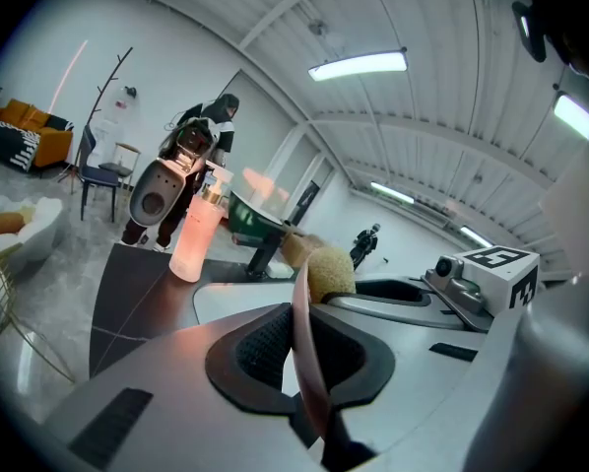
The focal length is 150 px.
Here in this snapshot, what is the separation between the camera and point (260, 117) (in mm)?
2301

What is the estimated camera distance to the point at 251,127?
2.31 meters

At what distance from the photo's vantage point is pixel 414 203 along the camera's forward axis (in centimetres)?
338.9

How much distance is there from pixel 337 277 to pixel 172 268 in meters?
0.35

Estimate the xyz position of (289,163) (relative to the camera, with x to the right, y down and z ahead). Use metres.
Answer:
(-0.120, -1.660, 3.184)

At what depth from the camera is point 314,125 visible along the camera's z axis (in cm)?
272.9

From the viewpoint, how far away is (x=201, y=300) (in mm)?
274

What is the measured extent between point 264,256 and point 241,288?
0.12m

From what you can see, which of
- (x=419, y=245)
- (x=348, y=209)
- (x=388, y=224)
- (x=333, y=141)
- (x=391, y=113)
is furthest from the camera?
(x=348, y=209)

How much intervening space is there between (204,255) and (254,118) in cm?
297.8

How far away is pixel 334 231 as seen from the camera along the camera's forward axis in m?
5.28

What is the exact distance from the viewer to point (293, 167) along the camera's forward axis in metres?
3.31

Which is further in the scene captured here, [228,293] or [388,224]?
[388,224]

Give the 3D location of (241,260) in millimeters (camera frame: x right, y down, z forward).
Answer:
(-712, 337, 1950)

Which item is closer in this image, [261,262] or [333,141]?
[261,262]

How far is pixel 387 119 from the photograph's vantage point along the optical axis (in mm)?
1648

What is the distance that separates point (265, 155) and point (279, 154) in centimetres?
30.5

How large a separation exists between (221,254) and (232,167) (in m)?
1.67

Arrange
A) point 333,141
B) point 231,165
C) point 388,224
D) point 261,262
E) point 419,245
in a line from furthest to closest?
point 388,224
point 419,245
point 333,141
point 231,165
point 261,262

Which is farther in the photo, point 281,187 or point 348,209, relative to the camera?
point 348,209

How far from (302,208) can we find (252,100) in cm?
298.1

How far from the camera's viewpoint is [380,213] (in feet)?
14.57

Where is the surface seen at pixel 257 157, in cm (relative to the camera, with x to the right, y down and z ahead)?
(-72.9, -155.9, 269.2)
